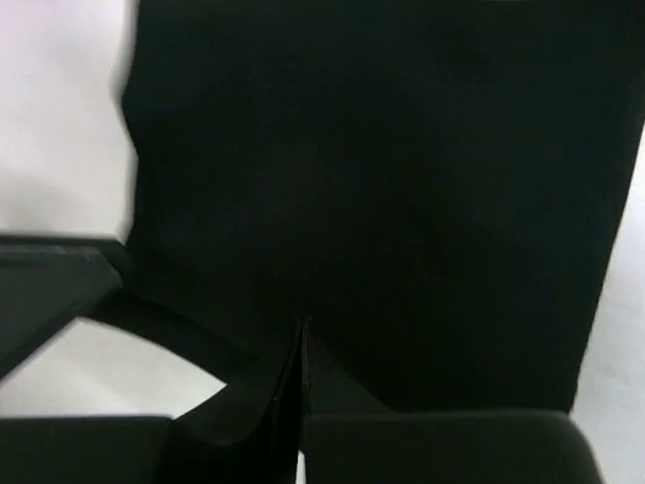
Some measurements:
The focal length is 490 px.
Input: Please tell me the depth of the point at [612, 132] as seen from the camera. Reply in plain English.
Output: Measured from the camera, the point at [612, 132] is 0.161m away.
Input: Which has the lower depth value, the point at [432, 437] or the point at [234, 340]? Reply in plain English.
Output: Between the point at [234, 340] and the point at [432, 437], the nearer to the camera turns out to be the point at [432, 437].
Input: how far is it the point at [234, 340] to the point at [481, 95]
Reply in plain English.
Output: A straight line from the point at [234, 340] to the point at [481, 95] would be 0.150m long.
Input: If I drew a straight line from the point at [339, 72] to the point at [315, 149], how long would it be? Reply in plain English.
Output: The point at [339, 72] and the point at [315, 149] are 0.033m apart.
